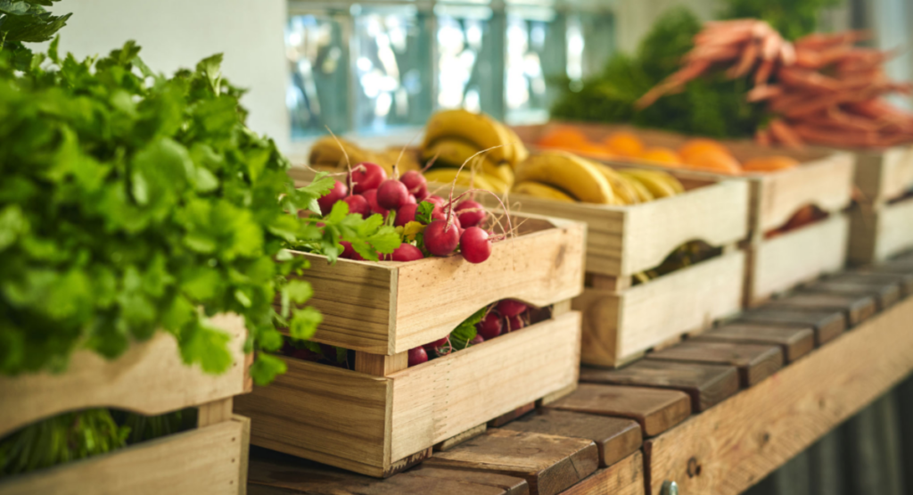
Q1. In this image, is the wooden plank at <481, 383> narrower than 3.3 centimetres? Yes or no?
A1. no

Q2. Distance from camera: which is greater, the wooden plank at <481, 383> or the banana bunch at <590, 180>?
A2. the banana bunch

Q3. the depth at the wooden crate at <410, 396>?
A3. around 103.3 centimetres

